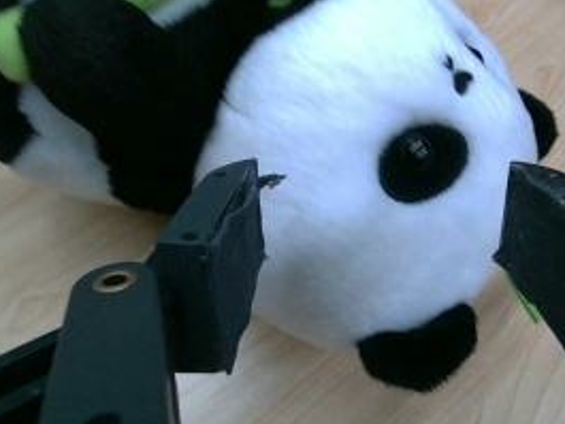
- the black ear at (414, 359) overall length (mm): 35
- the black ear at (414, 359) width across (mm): 18
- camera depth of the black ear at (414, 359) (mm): 134
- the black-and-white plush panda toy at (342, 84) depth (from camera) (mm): 125
